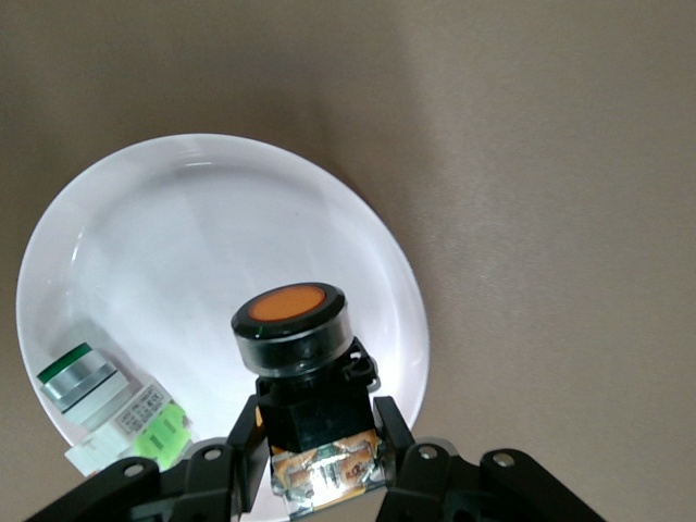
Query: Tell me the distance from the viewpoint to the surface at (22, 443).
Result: 224 millimetres
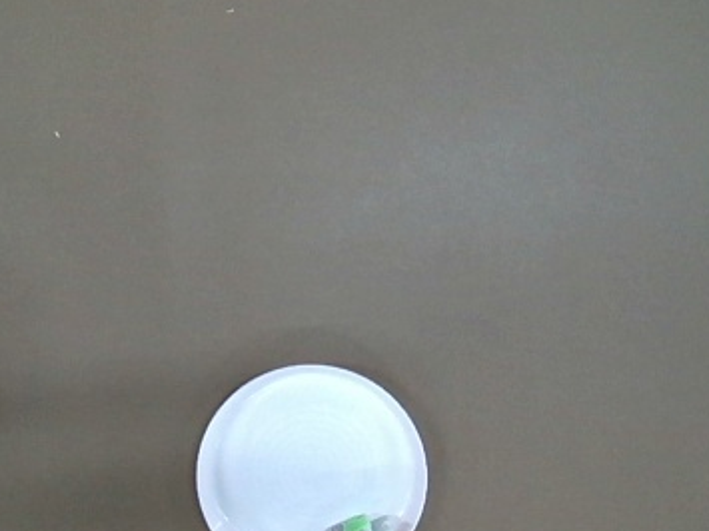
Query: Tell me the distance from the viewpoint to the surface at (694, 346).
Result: 624 millimetres
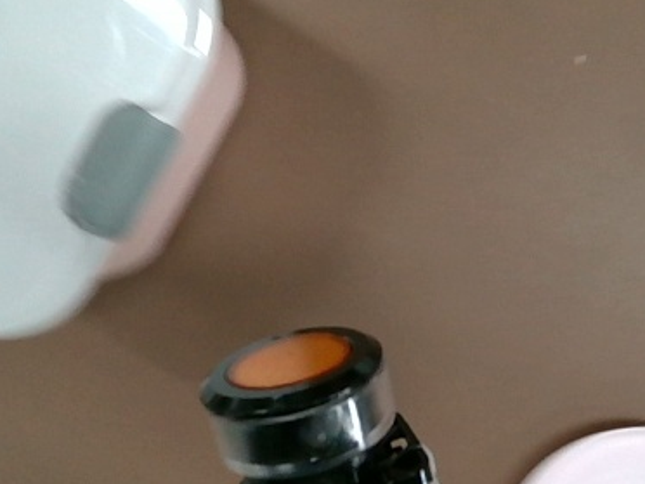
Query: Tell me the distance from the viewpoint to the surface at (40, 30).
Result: 353 millimetres
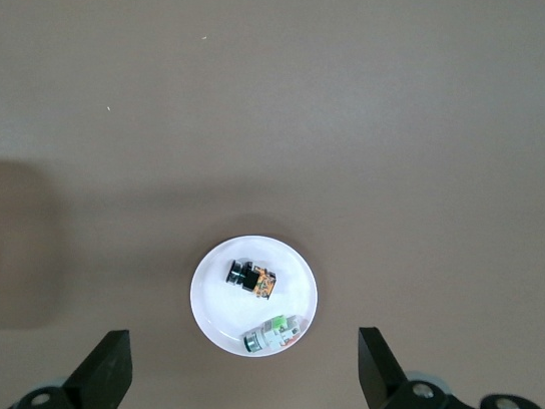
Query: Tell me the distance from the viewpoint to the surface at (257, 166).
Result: 552 millimetres
